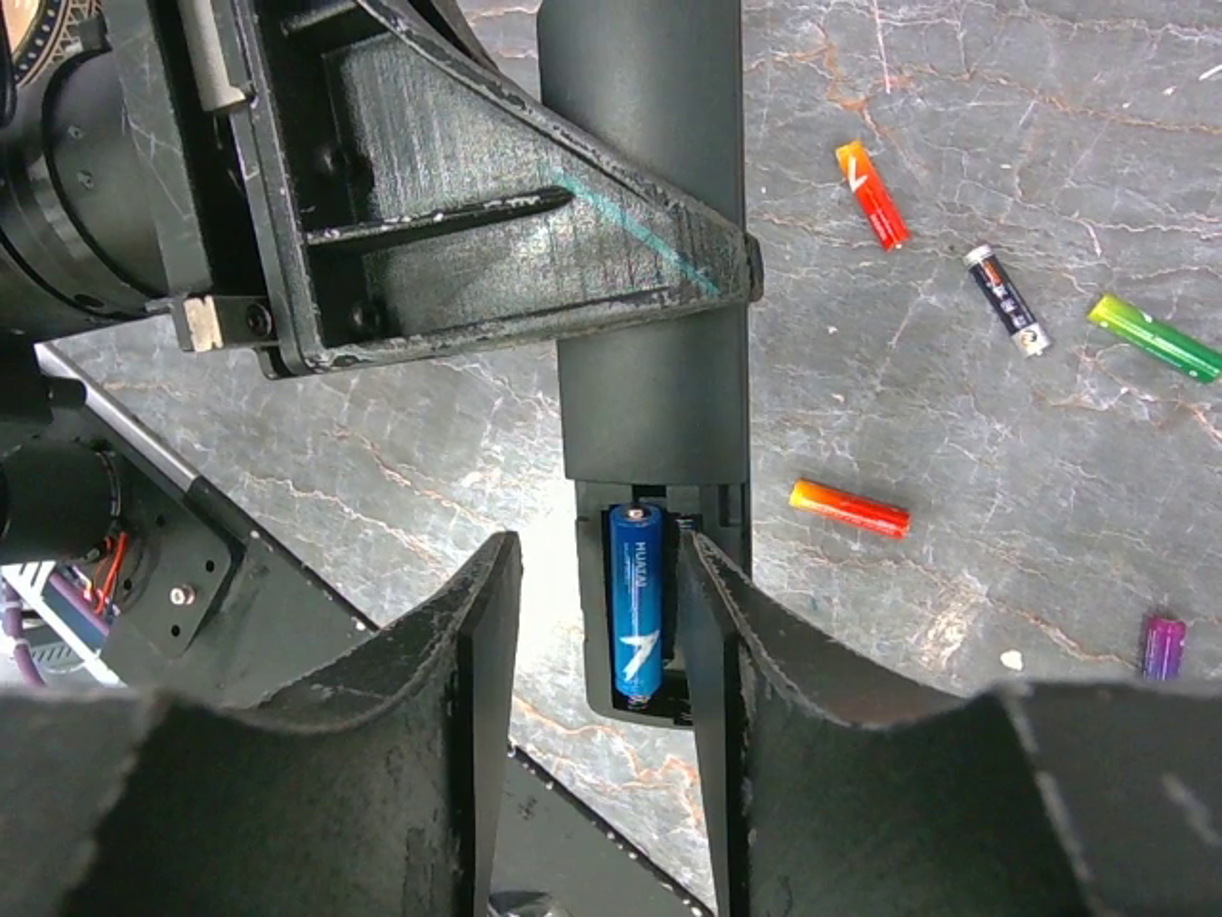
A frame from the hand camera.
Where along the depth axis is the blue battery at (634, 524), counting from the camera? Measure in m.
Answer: About 0.149 meters.
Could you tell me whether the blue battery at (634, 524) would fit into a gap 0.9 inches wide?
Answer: Yes.
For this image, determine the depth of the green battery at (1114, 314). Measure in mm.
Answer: About 248 millimeters.
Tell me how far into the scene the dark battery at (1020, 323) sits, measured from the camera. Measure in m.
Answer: About 0.257 meters.
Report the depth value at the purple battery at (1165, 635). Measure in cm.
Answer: About 24.2 centimeters.
